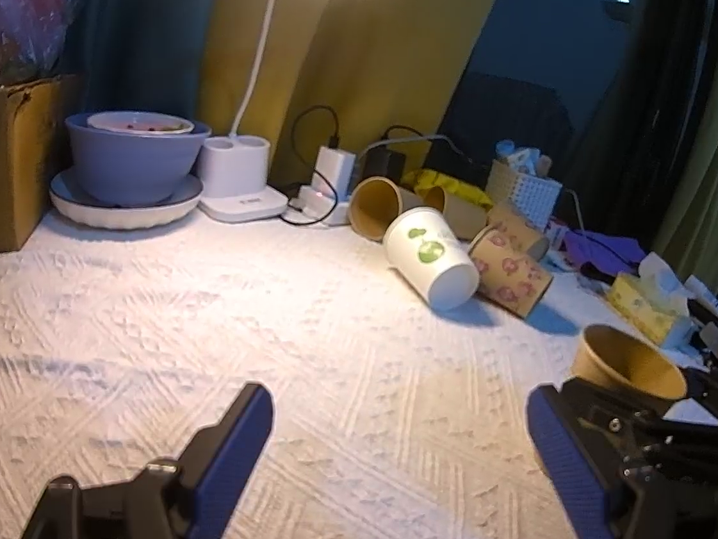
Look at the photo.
Prompt: Which is nearer to the camera, would you say: the lilac bowl located at (127, 170) or the desk lamp located at (233, 164)?
Response: the lilac bowl

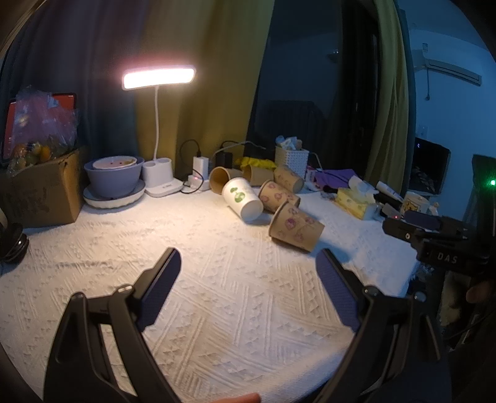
Prompt: Which is nearer to the camera, would you say: the lilac bowl located at (111, 183) or the white woven basket located at (297, 160)?
Response: the lilac bowl

